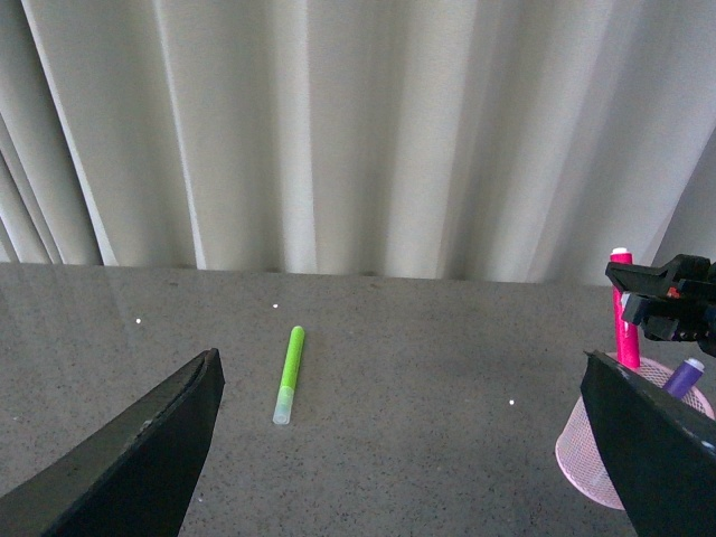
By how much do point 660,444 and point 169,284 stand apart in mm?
631

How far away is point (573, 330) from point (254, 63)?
51.8cm

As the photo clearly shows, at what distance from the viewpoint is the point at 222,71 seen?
0.518 meters

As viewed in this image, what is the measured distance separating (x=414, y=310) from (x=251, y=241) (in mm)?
261

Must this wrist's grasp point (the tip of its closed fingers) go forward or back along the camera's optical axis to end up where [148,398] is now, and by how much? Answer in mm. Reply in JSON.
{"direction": "back", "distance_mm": 22}

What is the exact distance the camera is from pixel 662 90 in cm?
53.6

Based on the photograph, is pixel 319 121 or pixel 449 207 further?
pixel 449 207

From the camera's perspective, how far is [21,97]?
507 mm

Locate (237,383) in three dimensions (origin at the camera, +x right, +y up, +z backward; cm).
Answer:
(-12.7, -11.4, -47.0)

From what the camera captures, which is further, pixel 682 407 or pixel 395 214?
pixel 395 214

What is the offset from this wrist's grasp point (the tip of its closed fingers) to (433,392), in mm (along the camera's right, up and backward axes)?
(71, -103, -371)

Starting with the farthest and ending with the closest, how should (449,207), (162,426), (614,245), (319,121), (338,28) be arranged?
(614,245), (449,207), (319,121), (338,28), (162,426)

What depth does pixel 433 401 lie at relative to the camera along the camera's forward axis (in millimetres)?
464

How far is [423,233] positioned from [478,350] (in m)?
0.180

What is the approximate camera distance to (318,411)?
44.5 centimetres

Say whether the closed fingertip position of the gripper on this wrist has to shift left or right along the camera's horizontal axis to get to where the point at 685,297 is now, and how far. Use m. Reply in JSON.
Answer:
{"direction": "right", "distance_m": 0.193}

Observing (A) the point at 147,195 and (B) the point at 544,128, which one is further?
(A) the point at 147,195

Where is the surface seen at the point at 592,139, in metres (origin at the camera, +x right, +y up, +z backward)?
(0.304, 0.176, -0.574)

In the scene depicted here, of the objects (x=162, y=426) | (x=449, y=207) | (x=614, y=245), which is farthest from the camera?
(x=614, y=245)

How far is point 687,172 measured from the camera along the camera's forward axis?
56.8 centimetres

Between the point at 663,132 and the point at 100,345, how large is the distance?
733 millimetres

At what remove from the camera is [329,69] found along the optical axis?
505 mm

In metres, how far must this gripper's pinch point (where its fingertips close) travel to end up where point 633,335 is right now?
0.281

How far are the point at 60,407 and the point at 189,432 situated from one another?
448 millimetres

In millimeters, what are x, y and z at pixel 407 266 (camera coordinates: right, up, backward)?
(73, 12, -660)

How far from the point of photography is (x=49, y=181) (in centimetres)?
56.6

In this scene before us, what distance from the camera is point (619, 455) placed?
0.286ft
